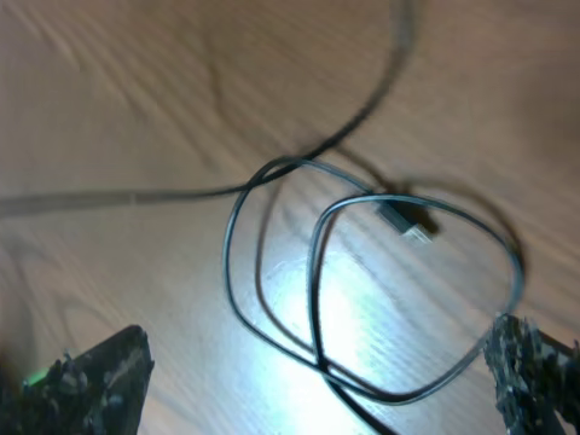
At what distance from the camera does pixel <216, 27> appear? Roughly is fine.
Approximately 28 centimetres
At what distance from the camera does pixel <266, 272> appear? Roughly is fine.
Approximately 28 centimetres
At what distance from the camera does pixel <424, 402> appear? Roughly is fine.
Approximately 23 centimetres
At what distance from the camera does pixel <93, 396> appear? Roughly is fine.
Approximately 8 centimetres
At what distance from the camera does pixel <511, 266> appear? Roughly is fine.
Approximately 20 centimetres
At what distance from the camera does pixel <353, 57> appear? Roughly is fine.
Approximately 23 centimetres
